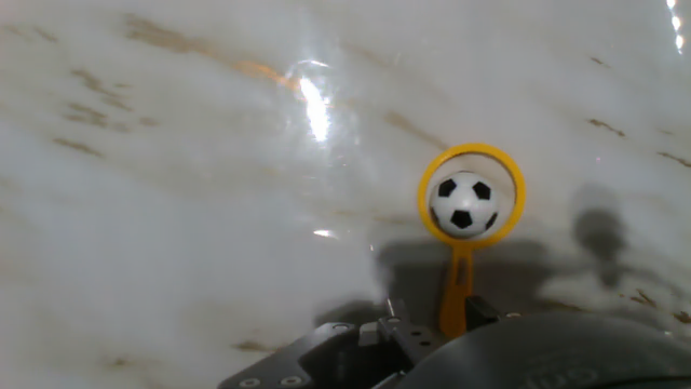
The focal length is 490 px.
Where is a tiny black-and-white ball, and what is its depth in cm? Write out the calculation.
Location: (464, 201)
Edge pixels: (430, 205), (498, 205)
Size in pixels = 498 − 430 = 68 px
Physical size ≈ 3.4 cm
Distance from the camera = focal length × physical size / size in pixels = 490 × 3.4 / 68 = 24.5 cm
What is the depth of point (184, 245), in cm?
27.7
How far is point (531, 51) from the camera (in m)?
0.274
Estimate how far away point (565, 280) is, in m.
0.282
